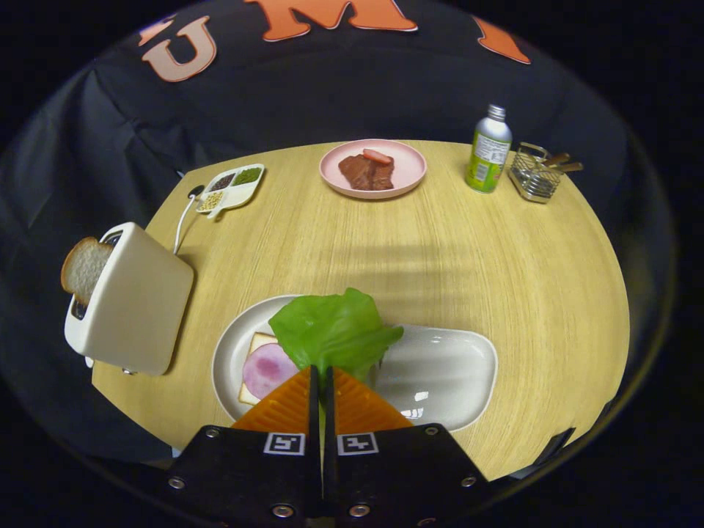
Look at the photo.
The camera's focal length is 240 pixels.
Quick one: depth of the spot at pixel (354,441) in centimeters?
Approximately 6.2 centimetres.

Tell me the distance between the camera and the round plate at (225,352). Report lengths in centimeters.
Approximately 24.9 centimetres.

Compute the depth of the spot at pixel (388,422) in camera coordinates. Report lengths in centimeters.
Approximately 7.9 centimetres.

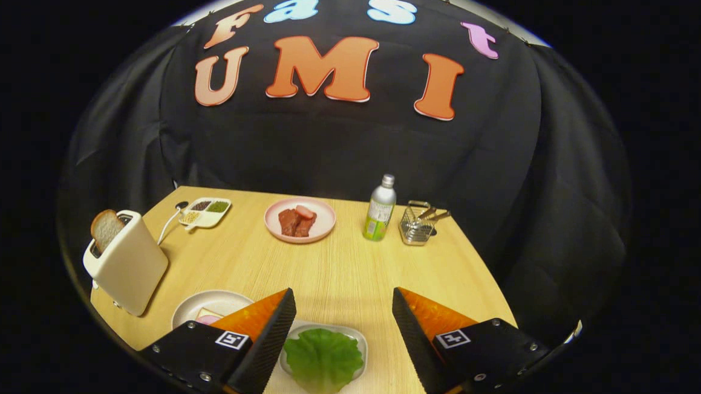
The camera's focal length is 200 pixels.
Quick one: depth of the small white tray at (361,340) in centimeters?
Approximately 23.0 centimetres.

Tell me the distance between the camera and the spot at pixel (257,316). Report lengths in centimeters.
Approximately 8.7 centimetres.

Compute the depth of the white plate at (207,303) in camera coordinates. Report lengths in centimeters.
Approximately 23.4 centimetres.

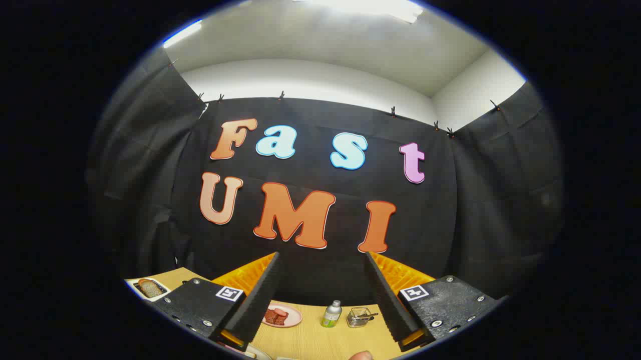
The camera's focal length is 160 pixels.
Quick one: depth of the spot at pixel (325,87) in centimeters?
Approximately 172.3 centimetres.

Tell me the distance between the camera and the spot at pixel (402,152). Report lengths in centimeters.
Approximately 88.2 centimetres.

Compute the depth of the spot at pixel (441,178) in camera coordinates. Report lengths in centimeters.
Approximately 83.3 centimetres.

